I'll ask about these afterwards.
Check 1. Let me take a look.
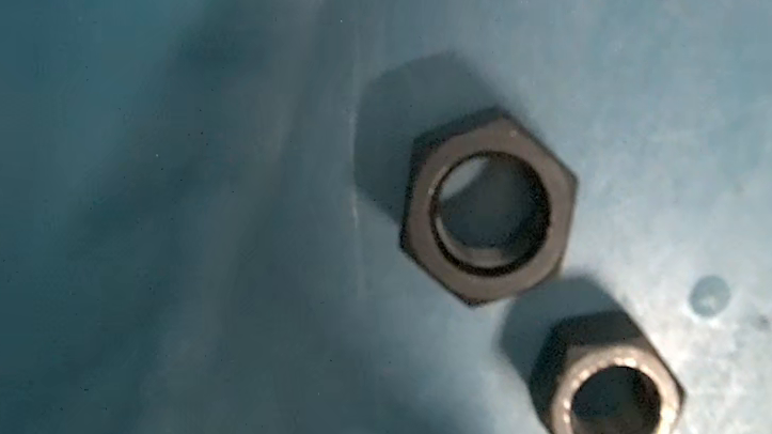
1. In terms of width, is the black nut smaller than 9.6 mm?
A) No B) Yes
A)
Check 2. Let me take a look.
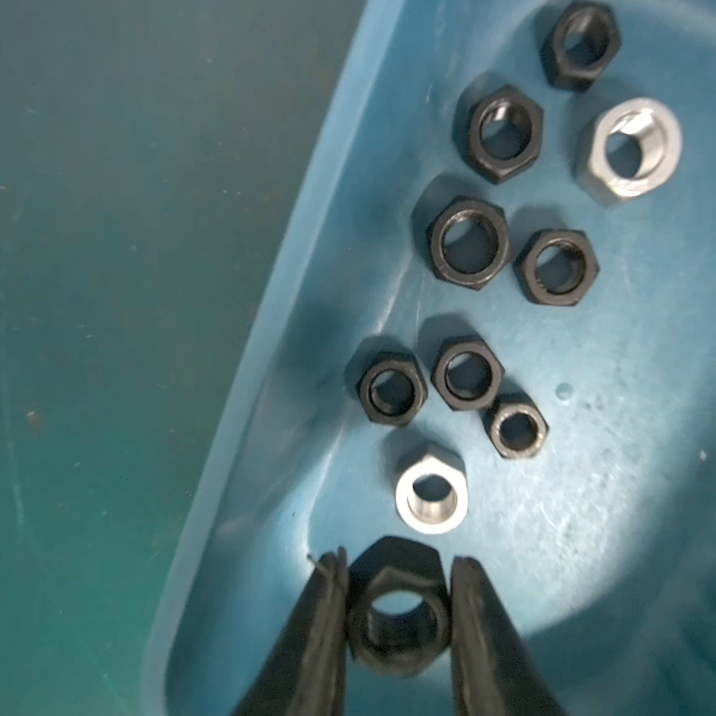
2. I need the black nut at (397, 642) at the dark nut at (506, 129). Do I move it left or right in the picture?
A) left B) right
B)
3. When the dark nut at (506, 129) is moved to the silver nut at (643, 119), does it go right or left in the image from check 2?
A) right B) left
A)
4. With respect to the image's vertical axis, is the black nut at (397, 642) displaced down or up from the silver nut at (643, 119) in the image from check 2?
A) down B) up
A)
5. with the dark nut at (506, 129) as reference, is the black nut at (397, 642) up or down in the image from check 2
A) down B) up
A)
